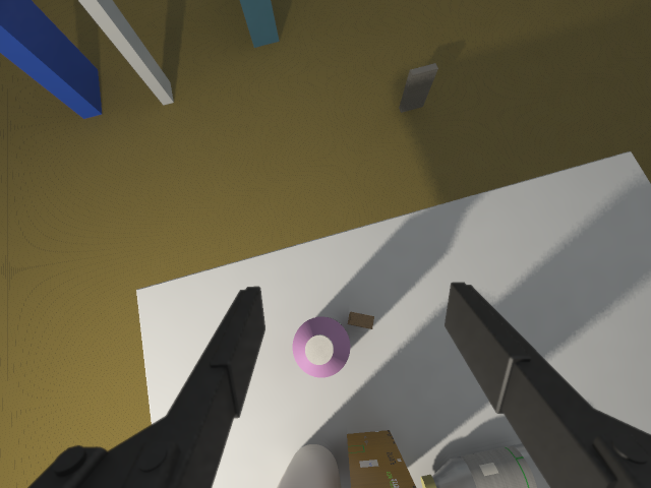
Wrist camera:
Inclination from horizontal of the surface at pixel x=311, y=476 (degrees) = 87
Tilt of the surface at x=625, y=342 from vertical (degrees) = 90
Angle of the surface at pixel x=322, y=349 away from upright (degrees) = 90
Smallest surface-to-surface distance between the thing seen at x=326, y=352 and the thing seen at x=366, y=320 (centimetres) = 0.8
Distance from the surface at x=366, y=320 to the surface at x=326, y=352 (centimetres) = 10.4
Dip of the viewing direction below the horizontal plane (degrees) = 75
